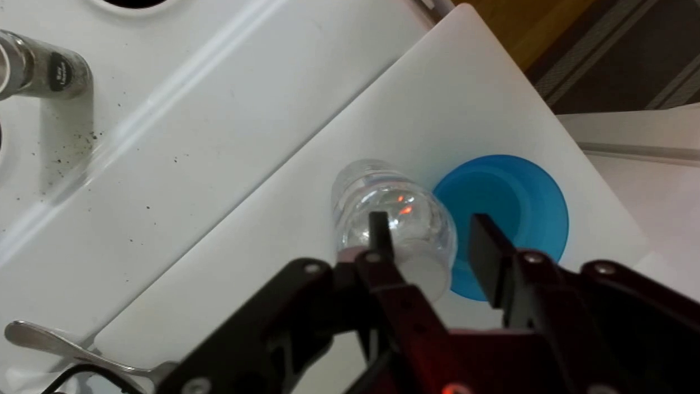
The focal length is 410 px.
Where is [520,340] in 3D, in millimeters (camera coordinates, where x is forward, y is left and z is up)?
(94, -39, -33)

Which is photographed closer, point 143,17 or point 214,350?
point 214,350

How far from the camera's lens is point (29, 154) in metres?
0.36

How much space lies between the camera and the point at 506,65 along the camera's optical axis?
1.148 feet

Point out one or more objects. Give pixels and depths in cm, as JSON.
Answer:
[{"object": "white board", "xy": [474, 89], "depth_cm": 35.2}]

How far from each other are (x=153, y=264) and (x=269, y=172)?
13.1 cm

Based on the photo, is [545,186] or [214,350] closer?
[214,350]

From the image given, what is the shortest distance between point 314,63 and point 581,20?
4.262ft

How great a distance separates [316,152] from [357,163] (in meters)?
0.04

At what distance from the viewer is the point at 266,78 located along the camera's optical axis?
1.139ft

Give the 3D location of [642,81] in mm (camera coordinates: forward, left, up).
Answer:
(1343, -965, 380)

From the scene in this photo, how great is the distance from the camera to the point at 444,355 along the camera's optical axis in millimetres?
77

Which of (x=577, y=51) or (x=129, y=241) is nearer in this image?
(x=129, y=241)

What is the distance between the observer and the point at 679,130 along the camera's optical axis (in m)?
0.48

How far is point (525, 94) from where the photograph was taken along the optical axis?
355 mm

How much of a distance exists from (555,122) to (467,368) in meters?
0.34

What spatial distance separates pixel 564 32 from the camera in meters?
1.30

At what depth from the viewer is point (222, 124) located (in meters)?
0.35
